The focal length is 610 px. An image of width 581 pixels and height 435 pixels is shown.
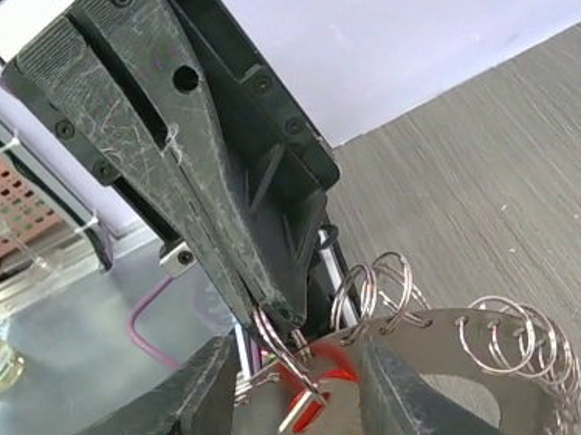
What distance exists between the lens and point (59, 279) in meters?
0.871

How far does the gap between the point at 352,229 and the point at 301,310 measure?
1.721ft

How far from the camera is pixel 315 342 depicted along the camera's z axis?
160mm

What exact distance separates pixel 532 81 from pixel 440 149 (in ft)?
0.440

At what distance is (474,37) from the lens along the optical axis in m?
0.799

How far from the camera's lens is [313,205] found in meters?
0.215

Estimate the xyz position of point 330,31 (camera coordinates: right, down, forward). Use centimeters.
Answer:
(4.9, -22.2, 75.7)

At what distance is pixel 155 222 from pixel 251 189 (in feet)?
0.200

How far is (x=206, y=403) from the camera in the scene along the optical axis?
0.105 meters

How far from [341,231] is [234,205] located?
524 millimetres

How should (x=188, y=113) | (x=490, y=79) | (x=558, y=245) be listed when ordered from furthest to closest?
(x=490, y=79)
(x=558, y=245)
(x=188, y=113)

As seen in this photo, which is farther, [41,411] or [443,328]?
[41,411]

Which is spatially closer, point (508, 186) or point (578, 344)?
point (578, 344)

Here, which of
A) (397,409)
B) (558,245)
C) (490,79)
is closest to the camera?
(397,409)

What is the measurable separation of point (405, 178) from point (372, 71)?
177 millimetres

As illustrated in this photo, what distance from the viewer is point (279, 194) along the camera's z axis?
0.213 m

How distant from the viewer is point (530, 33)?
2.568 feet

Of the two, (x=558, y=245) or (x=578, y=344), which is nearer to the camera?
(x=578, y=344)

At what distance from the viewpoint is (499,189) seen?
0.622 m

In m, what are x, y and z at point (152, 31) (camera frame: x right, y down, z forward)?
(-0.040, -0.054, 0.186)

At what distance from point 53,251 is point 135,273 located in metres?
0.202

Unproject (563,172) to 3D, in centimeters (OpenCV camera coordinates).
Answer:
(27.0, -4.4, 60.1)

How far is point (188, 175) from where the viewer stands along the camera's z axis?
6.89 inches
